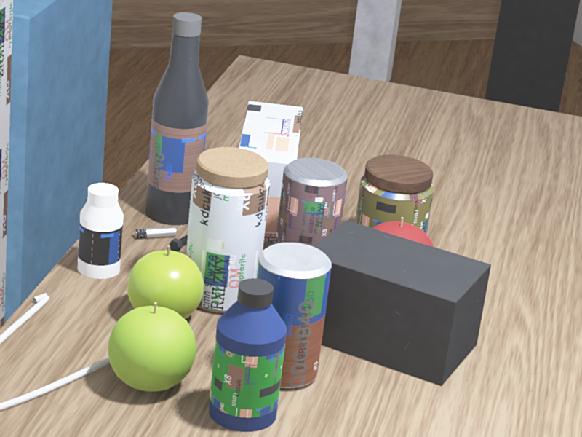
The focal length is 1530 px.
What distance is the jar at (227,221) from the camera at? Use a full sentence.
From where the picture was taken, the jar at (227,221) is about 1.47 metres away.
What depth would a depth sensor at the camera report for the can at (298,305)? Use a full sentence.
The distance from the camera to the can at (298,305) comes out to 1.36 metres.
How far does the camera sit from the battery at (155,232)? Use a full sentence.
From the viewpoint of this photo, the battery at (155,232) is 1.65 metres away.
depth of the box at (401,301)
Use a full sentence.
The range from the camera to the box at (401,301) is 1.42 metres.
